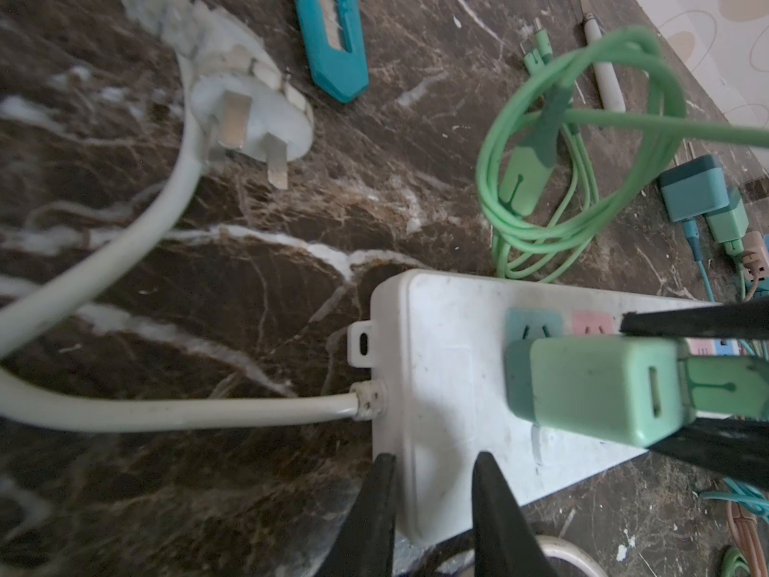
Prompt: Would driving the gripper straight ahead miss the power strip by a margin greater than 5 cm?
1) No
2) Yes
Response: 1

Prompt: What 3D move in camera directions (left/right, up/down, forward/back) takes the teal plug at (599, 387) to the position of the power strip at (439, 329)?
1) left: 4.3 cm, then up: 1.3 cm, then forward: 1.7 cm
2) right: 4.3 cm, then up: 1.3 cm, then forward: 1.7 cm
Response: 1

